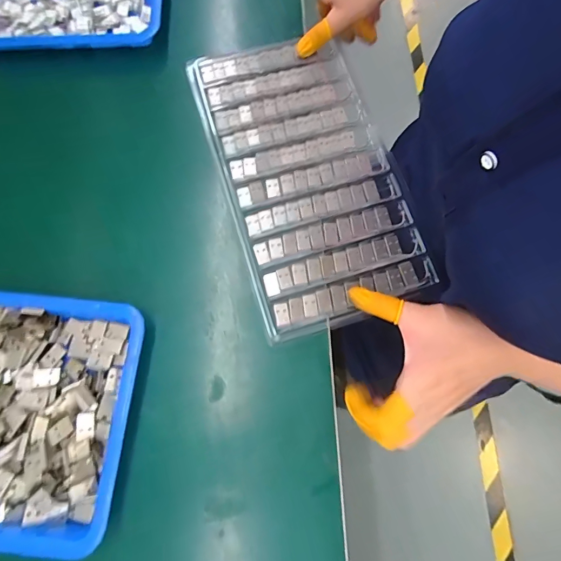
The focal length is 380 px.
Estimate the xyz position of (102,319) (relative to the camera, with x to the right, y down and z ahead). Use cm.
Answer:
(-14.9, 3.1, 32.4)

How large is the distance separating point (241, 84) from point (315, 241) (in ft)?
0.590

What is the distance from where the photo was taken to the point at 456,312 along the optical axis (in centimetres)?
30.2

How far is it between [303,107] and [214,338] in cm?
23.6

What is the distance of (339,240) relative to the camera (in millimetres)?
342

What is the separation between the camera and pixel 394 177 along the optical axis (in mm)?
353

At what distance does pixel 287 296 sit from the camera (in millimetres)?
330

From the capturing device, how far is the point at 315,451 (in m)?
0.318

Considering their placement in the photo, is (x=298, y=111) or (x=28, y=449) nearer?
(x=28, y=449)

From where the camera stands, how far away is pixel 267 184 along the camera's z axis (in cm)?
35.0

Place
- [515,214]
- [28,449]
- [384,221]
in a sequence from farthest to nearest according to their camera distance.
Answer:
1. [384,221]
2. [28,449]
3. [515,214]

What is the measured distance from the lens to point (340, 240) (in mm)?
343

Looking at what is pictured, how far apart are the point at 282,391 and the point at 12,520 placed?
0.701ft

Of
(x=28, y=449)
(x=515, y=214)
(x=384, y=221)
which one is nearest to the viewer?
(x=515, y=214)

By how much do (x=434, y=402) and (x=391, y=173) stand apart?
0.199m

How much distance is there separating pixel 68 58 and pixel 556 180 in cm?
46.0

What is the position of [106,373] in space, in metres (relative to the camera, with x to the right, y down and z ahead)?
(-0.140, 0.073, 0.316)

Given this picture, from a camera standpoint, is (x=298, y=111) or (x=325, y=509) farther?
(x=298, y=111)

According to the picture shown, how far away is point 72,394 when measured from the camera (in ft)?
0.993

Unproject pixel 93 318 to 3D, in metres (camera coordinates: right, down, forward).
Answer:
(-0.157, 0.031, 0.324)

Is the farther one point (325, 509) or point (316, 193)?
point (316, 193)

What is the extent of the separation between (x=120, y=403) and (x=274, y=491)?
13.7cm

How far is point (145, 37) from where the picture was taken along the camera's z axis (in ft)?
1.200
